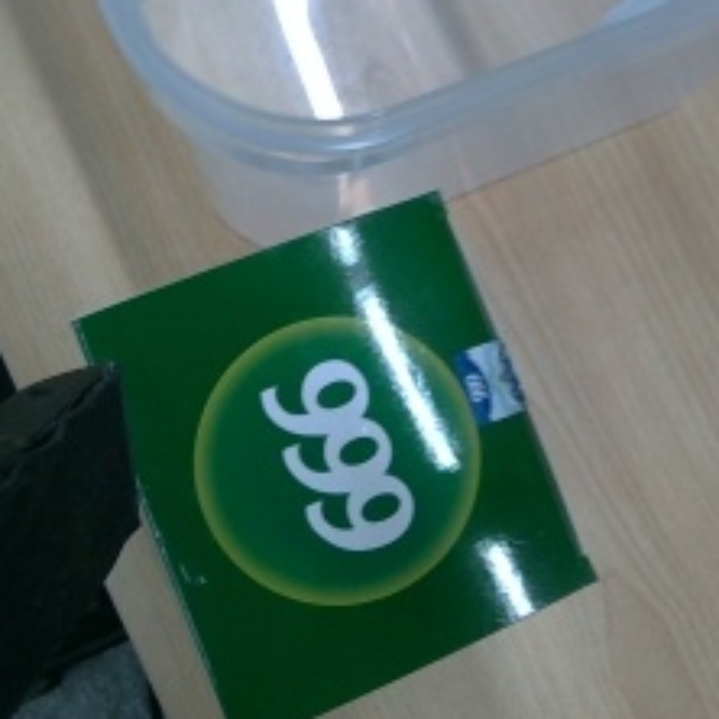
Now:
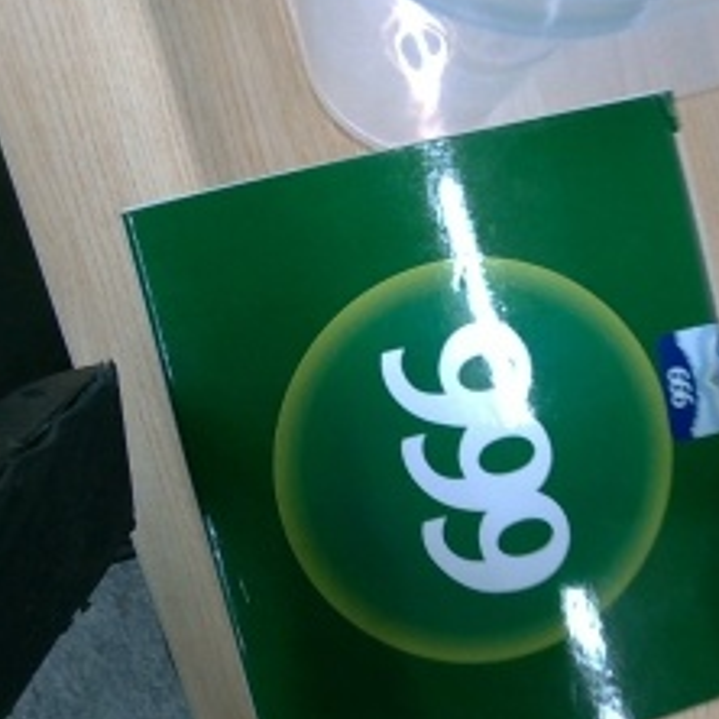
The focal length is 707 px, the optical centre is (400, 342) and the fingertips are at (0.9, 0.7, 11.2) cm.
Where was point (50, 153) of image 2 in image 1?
[11, 286]
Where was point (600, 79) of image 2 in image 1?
[436, 171]
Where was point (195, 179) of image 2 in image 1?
[128, 289]
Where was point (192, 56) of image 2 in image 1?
[117, 197]
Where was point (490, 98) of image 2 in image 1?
[333, 202]
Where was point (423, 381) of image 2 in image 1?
[292, 407]
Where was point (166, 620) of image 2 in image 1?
[147, 660]
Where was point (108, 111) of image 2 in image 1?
[55, 248]
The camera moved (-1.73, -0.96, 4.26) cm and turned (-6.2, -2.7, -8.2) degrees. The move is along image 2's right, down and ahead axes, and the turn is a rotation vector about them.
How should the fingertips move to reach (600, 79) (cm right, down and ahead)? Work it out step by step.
Same point in image 1: (436, 171)
Lens distortion: small
Without the rotation = (436, 171) rotated by (6.2, 2.7, 8.2) degrees = (502, 96)
Parallax in x = 502 − 600 = -98 px
Pixels from centre = 502 − 400 = 102 px
Depth = (focal length × move right − pixels from centre × move ahead) / parallax = (707 × (-1.73) − 102 × 4.26) / (-98) = (-1223.11 − 434.52) / (-98) = -1657.63 / (-98) = 16.9 cm
Right of the camera = (x − centre x) × depth / focal length = (600 − 400) × 16.9 / 707 = 4.8 cm
Down from the camera = (y − centre y) × depth / focal length = (79 − 342) × 16.9 / 707 = -6.3 cm
Offset = (right, down, depth) − fingertips = (4.8, -6.3, 16.9) − (0.9, 0.7, 11.2) = (3.9, -7.0, 5.7) cm
Between the fingers? no
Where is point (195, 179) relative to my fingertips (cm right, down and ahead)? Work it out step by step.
Same point in image 1: (128, 289)
Lens distortion: small, but the shift is too small to rely on once the turn is undone
Depth ≈ 16.7 cm
Right of the camera = (x − centre x) × depth / focal length = (195 − 400) × 16.7 / 707 = -4.8 cm
Down from the camera = (y − centre y) × depth / focal length = (179 − 342) × 16.7 / 707 = -3.9 cm
Offset = (right, down, depth) − fingertips = (-4.8, -3.9, 16.7) − (0.9, 0.7, 11.2) = (-5.7, -4.6, 5.5) cm
Between the fingers? no
